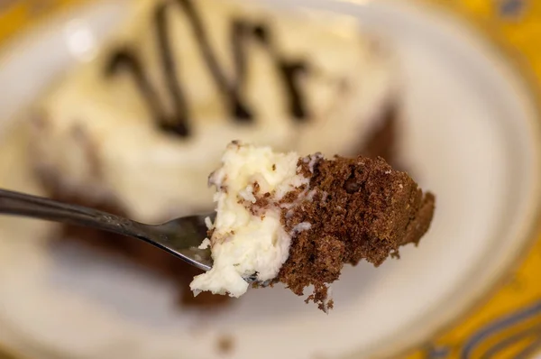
[INFO] width across the chocolate cake piece located at [351, 220]: 1 inch.
[INFO] the cake slice located at [306, 219] longest dimension: 2 inches.
[INFO] distance from camera to the chocolate cake piece located at [351, 220]: 6 inches.
[INFO] the cream topping on cake located at [250, 217] depth: 6 inches.
